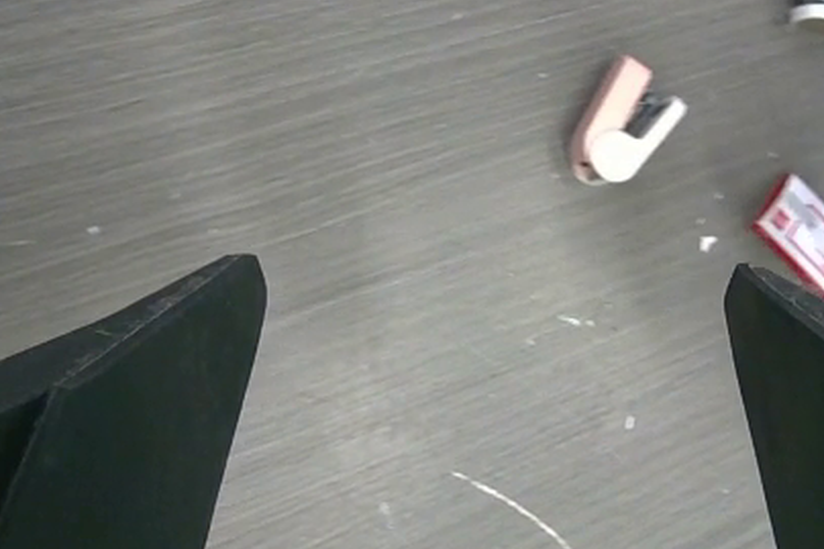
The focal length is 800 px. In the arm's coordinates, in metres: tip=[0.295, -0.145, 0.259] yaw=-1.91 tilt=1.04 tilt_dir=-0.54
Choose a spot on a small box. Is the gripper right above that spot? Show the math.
Small box: pixel (796, 221)
Where the gripper would land: (330, 278)
Error right in the picture ~ 0.261 m
Error up in the picture ~ 0.035 m
Picture right, in the arm's axes = (cos(yaw), sin(yaw)) = (cos(-1.91), sin(-1.91)) = (-0.333, -0.943)
Picture up, in the arm's axes = (-sin(yaw), cos(yaw)) = (0.943, -0.333)
Move = error right * picture right + error up * picture up = 0.261 * (-0.333, -0.943) + 0.035 * (0.943, -0.333) = (-0.054, -0.258) m
Goal = tip + move = (0.295, -0.145) + (-0.054, -0.258) = (0.241, -0.403) m
Distance to move = sqrt((-0.054)**2 + (-0.258)**2) = 0.264 m
Lined up (within 0.02 m)? 0.264 >= 0.02, so no
